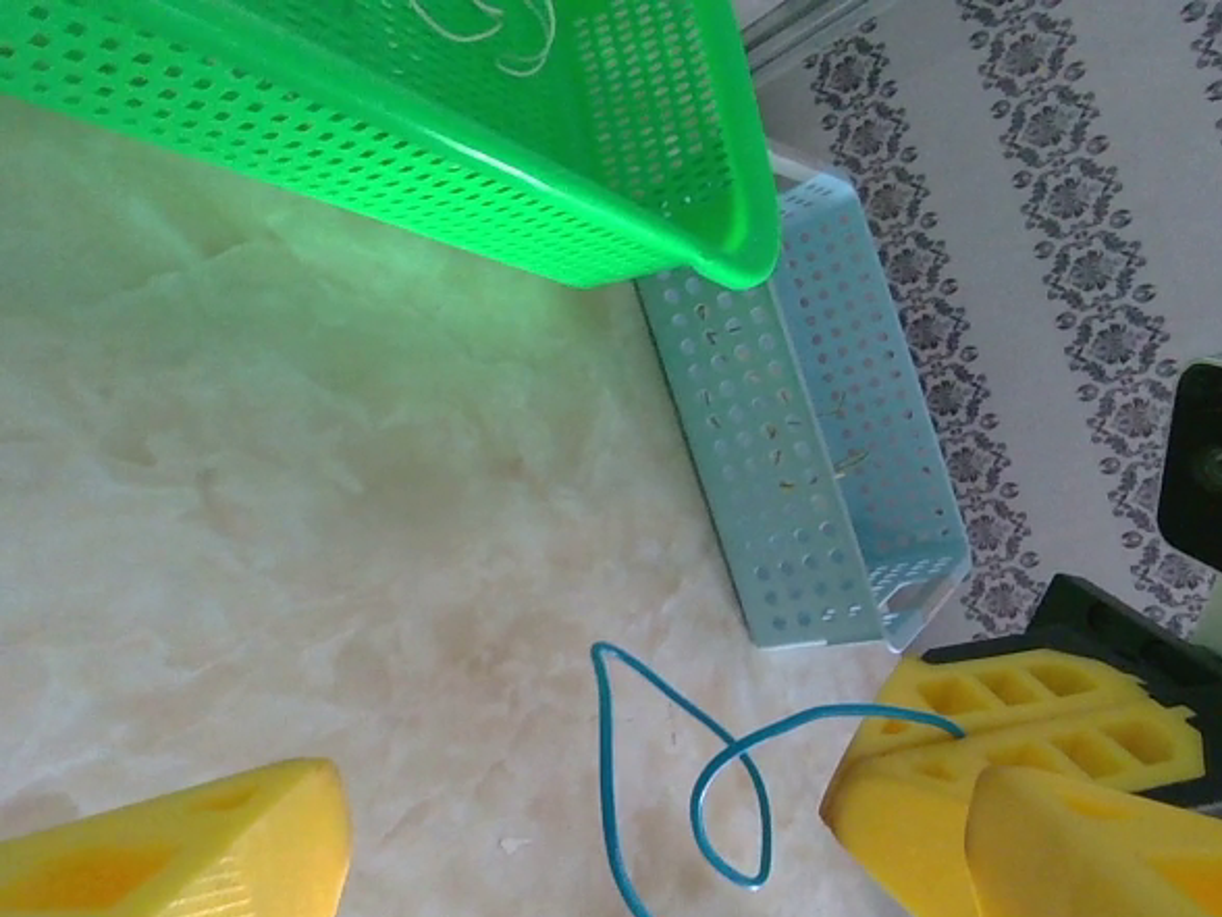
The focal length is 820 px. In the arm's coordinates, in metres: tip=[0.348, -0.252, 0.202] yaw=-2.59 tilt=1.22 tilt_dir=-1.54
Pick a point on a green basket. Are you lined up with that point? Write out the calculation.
Green basket: pixel (593, 213)
Going straight down, the gripper lands at: (27, 865)
Gap right in the image ≈ 0.067 m
Gap up in the image ≈ 0.206 m
Image right, in the arm's axes = (cos(yaw), sin(yaw)) = (cos(-2.59), sin(-2.59)) = (-0.852, -0.524)
Image up, in the arm's axes = (-sin(yaw), cos(yaw)) = (0.524, -0.852)
Move = gap right × image right + gap up × image up = 0.067 × (-0.852, -0.524) + 0.206 × (0.524, -0.852) = (0.051, -0.211) m
Goal = tip + move = (0.348, -0.252) + (0.051, -0.211) = (0.399, -0.463) m
Length of the move = √(0.051² + (-0.211)²) = 0.217 m
Lined up (within 0.02 m)? 0.217 ≥ 0.02, so no
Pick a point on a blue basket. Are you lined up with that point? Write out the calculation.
Blue basket: pixel (797, 394)
Going straight down, the gripper lands at: (27, 865)
Gap right in the image ≈ 0.241 m
Gap up in the image ≈ 0.238 m
Image right, in the arm's axes = (cos(yaw), sin(yaw)) = (cos(-2.59), sin(-2.59)) = (-0.852, -0.524)
Image up, in the arm's axes = (-sin(yaw), cos(yaw)) = (0.524, -0.852)
Move = gap right × image right + gap up × image up = 0.241 × (-0.852, -0.524) + 0.238 × (0.524, -0.852) = (-0.081, -0.329) m
Goal = tip + move = (0.348, -0.252) + (-0.081, -0.329) = (0.267, -0.581) m
Length of the move = √((-0.081)² + (-0.329)²) = 0.339 m
Lined up (within 0.02 m)? 0.339 ≥ 0.02, so no
